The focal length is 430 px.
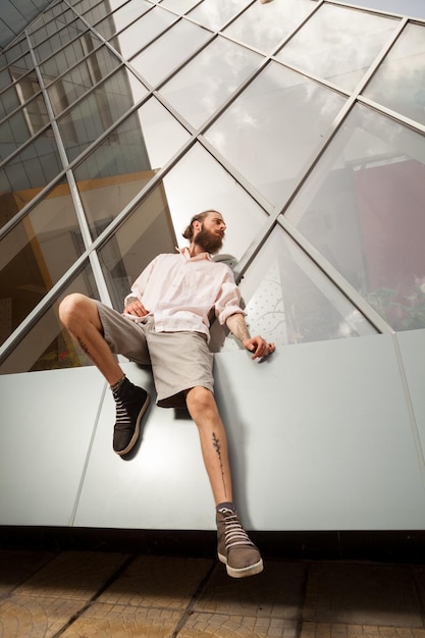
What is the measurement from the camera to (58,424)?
8.13ft

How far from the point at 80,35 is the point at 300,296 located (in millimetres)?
8772

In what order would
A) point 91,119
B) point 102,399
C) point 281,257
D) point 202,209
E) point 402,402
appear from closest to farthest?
point 402,402 → point 102,399 → point 281,257 → point 202,209 → point 91,119

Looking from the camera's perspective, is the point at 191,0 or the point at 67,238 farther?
the point at 191,0

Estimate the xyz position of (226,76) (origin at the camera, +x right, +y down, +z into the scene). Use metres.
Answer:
(0.19, -3.28, 5.79)

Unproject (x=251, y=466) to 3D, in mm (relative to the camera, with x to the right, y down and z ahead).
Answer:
(186, 706, 2047)

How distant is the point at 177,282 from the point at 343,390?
1215mm

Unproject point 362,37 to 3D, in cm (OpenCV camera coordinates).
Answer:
(207, -389, 589)

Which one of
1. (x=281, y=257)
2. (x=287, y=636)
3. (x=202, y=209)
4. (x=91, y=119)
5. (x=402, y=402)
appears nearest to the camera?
(x=287, y=636)

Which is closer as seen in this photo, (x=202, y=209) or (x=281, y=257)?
(x=281, y=257)

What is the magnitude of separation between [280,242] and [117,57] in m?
5.87

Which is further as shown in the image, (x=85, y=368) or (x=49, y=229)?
(x=49, y=229)

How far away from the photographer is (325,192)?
363cm

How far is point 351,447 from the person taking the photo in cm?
195

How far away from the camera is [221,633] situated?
1.69 meters

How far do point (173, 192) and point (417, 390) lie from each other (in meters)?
3.03

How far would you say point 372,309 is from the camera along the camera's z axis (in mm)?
2691

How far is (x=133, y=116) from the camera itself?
18.7 ft

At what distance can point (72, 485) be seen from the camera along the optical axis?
222 cm

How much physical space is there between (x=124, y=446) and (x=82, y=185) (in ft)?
11.9

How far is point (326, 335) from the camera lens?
2645mm

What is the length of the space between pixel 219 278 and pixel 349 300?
2.81ft

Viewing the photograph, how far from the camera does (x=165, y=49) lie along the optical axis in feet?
22.7
